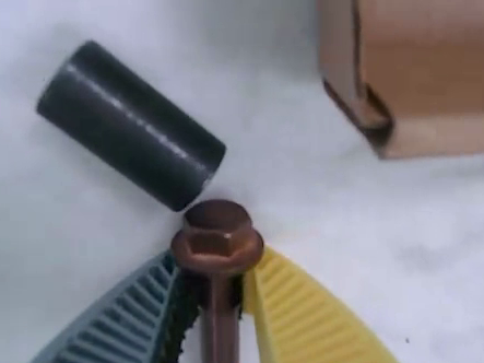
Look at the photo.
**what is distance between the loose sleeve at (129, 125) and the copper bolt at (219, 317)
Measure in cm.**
5.0 cm.

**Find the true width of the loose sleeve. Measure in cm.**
1.9 cm.

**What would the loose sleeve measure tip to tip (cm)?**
3.7 cm.

